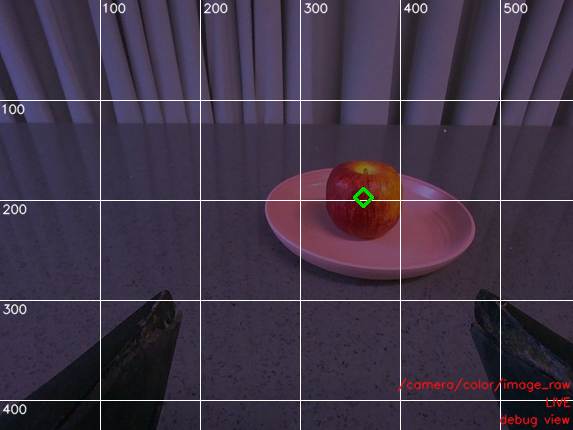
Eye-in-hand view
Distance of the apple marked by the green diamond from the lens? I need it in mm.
296 mm
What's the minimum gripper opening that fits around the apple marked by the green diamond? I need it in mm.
66 mm
